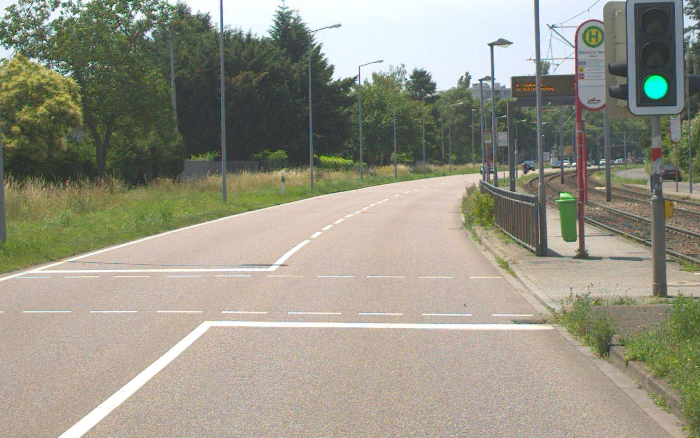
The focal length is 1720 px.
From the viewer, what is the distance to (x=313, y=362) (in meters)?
13.4

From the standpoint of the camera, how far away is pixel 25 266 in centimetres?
2547

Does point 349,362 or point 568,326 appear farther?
point 568,326

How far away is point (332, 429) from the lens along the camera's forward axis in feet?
32.6

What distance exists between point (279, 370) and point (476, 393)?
6.47ft

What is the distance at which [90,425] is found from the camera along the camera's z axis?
33.1 ft

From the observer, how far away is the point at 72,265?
2605 centimetres

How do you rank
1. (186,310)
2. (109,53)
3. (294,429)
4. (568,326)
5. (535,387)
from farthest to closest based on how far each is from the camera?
(109,53) > (186,310) > (568,326) > (535,387) > (294,429)

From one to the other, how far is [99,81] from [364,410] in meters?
69.2

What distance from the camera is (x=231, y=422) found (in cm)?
1024

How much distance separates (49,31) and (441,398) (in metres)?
69.0

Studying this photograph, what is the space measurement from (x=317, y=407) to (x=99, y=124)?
68806 millimetres

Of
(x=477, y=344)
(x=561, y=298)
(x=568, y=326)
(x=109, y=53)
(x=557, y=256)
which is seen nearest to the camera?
(x=477, y=344)

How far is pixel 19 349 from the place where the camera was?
14.4 meters

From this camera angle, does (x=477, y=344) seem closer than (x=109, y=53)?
Yes

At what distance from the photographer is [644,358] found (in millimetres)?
12595

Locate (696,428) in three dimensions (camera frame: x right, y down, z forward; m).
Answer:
(2.03, 1.22, 10.07)

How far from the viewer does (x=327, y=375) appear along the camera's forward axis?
41.3 feet

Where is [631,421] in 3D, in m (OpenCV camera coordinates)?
(1.69, 1.20, 10.33)

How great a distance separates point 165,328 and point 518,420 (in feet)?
21.0

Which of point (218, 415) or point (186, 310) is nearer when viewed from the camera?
point (218, 415)

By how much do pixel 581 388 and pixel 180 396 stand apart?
9.10ft

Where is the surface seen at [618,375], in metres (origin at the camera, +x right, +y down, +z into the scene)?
(1.97, 1.14, 12.61)
